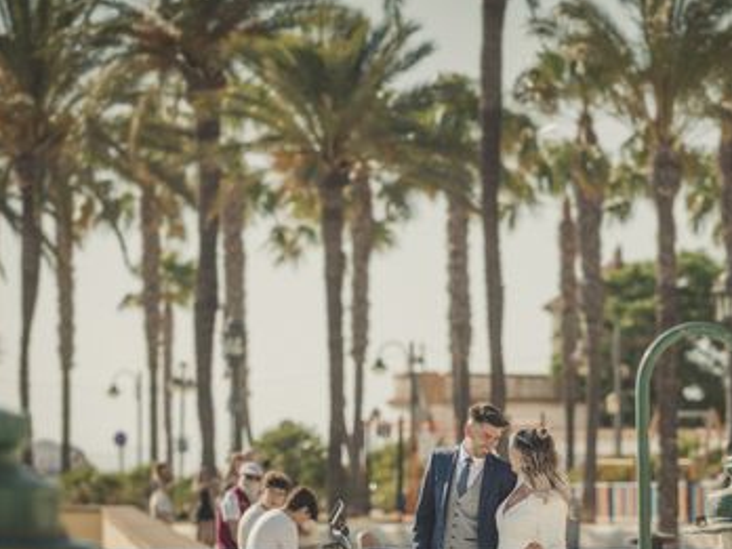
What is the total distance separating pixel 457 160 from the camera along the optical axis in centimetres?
4230

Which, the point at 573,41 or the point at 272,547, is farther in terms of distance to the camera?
the point at 573,41

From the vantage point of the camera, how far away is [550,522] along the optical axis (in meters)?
12.0

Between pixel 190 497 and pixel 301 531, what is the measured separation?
4171 centimetres

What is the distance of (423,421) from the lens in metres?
77.7

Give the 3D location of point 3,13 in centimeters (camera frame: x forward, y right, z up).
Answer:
(4413, -694, 499)

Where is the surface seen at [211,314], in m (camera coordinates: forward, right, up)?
(43.80, -2.96, -0.77)

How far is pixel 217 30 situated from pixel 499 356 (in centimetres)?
881

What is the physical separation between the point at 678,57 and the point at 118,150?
37.3 ft

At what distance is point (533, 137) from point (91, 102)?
62.3ft

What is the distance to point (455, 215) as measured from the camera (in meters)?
58.0

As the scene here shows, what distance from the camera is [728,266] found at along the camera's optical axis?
4808 cm

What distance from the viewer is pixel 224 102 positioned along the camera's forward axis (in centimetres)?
4154

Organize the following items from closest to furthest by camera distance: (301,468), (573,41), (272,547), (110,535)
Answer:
(272,547) → (110,535) → (573,41) → (301,468)

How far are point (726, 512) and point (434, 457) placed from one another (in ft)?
13.1

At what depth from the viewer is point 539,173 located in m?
59.8

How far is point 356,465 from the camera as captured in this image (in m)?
55.5

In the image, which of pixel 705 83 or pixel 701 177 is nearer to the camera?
pixel 705 83

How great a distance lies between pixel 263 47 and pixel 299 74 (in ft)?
2.64

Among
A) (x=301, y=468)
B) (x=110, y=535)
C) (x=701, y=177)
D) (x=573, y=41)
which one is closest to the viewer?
(x=110, y=535)

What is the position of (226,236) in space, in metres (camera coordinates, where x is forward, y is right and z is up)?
(56.82, -3.47, 0.94)

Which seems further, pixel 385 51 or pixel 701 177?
pixel 701 177

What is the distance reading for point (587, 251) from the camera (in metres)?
58.6
